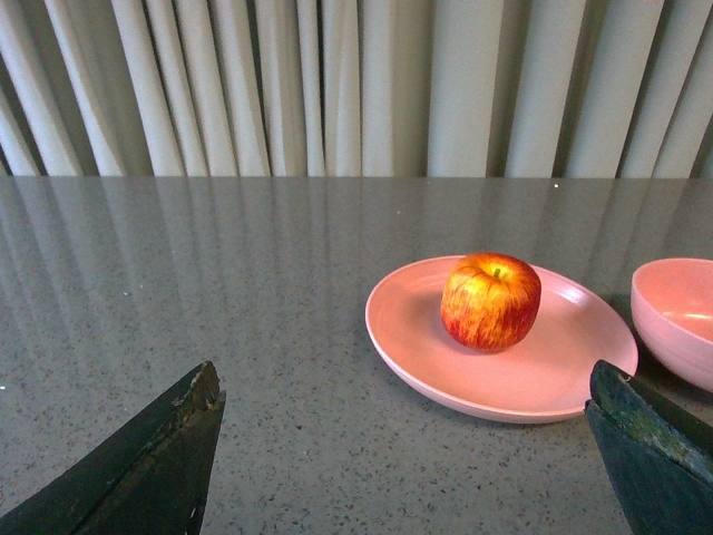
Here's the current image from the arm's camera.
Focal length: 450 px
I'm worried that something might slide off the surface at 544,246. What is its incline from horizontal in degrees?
about 0 degrees

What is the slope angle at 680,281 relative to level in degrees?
about 66 degrees

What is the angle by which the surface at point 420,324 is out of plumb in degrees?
about 83 degrees

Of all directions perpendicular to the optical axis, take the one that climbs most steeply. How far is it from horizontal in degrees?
about 61 degrees

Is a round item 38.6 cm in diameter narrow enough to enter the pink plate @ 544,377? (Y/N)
N

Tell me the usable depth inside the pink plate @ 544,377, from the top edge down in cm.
about 2.4 cm

